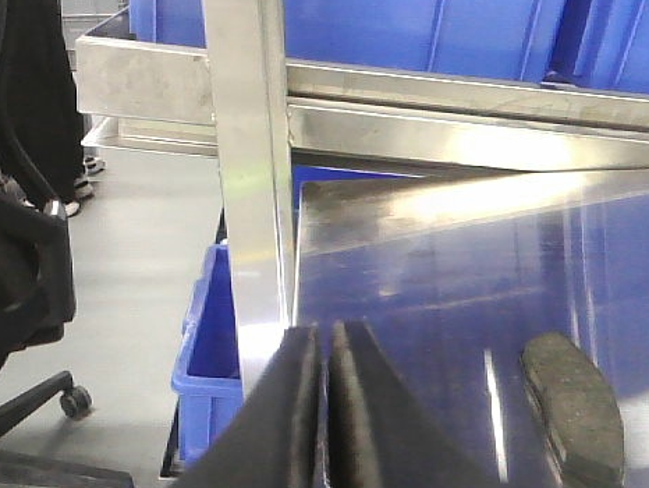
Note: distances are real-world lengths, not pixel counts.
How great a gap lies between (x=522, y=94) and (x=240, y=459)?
2.032 feet

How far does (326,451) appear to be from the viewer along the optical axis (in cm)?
10.6

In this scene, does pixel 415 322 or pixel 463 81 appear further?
pixel 463 81

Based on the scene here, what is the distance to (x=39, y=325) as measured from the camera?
1.019 metres

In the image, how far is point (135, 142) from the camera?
65.5cm

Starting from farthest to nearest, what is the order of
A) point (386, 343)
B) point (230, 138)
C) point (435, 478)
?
point (230, 138) > point (386, 343) > point (435, 478)

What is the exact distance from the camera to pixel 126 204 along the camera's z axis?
2.446m

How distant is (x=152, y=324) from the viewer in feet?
5.869

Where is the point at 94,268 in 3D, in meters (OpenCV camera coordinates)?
(-0.680, 0.071, 2.050)

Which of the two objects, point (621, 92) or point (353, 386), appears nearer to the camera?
point (353, 386)

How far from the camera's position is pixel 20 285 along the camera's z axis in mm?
977

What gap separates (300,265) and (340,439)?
0.402m

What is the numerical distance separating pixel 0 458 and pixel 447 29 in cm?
102.7

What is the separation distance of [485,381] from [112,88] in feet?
1.410

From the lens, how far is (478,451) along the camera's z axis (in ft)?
1.071

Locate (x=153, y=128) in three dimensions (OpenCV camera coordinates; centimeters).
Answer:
(-16.1, -10.9, 64.6)

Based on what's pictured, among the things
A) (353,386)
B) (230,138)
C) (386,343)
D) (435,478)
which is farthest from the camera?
(230,138)

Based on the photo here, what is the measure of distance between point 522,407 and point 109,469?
3.905 ft

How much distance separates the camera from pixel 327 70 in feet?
2.041

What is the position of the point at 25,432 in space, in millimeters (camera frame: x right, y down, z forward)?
(-613, 386, 1454)

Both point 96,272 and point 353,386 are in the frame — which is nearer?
point 353,386

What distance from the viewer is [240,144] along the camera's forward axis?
1.948ft

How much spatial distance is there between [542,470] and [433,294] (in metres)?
0.154
